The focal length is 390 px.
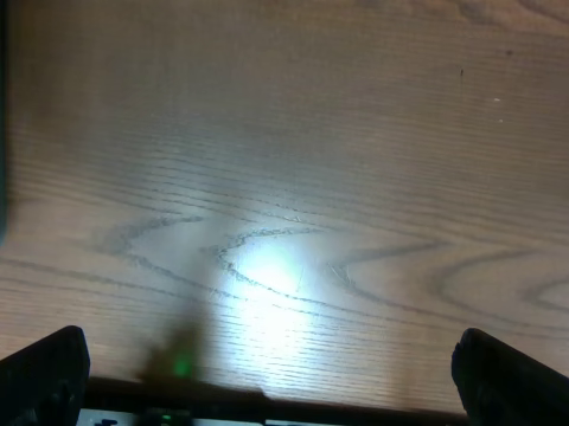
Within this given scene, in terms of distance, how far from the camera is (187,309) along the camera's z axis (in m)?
0.367

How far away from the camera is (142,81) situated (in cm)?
29.7

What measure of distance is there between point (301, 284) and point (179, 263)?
11.5cm

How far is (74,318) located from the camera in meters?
0.366

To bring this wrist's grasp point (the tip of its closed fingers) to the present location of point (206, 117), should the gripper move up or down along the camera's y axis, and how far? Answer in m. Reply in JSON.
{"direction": "up", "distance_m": 0.111}

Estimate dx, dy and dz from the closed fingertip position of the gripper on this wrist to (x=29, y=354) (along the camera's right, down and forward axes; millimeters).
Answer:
(-47, -5, -20)

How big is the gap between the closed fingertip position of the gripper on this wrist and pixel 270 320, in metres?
0.290

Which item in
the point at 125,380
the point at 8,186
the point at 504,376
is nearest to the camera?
the point at 504,376

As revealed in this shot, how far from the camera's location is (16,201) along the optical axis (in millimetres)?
325

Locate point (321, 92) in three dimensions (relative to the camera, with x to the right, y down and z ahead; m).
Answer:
(0.029, -0.095, 0.307)

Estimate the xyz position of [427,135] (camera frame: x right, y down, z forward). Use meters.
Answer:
(0.117, -0.064, 0.322)

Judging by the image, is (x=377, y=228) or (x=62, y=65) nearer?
(x=62, y=65)

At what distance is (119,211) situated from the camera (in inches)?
13.06

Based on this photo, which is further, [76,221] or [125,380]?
[125,380]

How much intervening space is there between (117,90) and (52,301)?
0.212 metres

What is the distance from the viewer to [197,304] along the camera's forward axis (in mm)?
366

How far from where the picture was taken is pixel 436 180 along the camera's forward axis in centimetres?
33.6

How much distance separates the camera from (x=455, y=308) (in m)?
0.381

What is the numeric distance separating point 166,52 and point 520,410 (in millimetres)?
302

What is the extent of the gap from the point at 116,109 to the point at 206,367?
26.4 centimetres

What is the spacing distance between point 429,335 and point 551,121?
0.731 feet

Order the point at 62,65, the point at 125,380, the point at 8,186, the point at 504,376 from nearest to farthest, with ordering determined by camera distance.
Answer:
the point at 504,376, the point at 62,65, the point at 8,186, the point at 125,380

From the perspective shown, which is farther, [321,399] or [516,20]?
[321,399]

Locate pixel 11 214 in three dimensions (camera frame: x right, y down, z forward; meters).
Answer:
(-0.242, 0.002, 0.328)

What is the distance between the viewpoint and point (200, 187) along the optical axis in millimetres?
328

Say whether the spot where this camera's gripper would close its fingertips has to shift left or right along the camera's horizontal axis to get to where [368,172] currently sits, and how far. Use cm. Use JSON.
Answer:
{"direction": "right", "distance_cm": 7.5}

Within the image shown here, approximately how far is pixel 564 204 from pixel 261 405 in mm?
354
